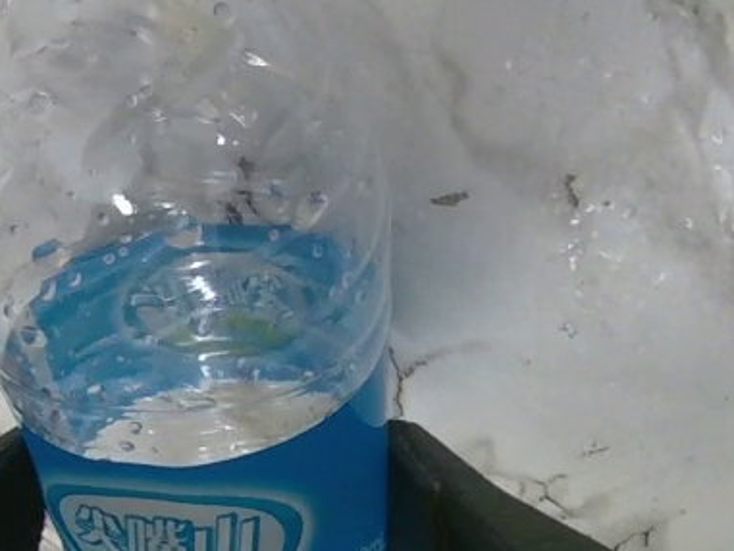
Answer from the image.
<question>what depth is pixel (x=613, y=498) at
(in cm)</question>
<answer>18.3 centimeters from the camera.</answer>
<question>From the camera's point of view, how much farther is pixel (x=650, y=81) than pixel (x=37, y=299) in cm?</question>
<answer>Approximately 2.6 centimeters.</answer>
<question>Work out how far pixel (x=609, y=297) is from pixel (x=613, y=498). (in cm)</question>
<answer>About 5.3 centimeters apart.</answer>
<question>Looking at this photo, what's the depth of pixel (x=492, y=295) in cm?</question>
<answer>Its depth is about 15.8 centimeters.</answer>
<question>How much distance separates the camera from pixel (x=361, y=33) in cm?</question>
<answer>I'd estimate 13.3 centimeters.</answer>
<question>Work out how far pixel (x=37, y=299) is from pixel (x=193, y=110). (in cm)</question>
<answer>About 3.8 centimeters, straight-line.</answer>
